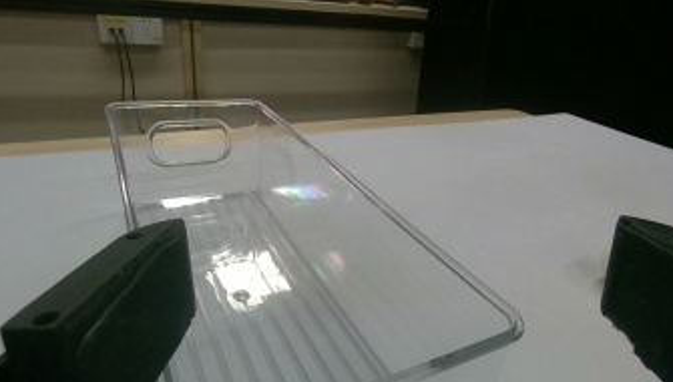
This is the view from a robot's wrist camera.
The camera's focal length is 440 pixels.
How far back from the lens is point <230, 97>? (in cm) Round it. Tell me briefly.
Point <230, 97> lies at roughly 158 centimeters from the camera.
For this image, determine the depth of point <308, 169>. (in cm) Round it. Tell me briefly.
Looking through the camera, point <308, 169> is about 25 centimeters away.
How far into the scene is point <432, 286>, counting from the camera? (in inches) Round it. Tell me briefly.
From where the picture was taken, point <432, 286> is about 6 inches away.
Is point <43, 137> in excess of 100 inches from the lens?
no
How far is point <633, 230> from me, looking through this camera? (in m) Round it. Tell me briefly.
Relative to the camera, point <633, 230> sits at a depth of 0.07 meters.
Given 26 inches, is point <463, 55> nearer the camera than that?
no
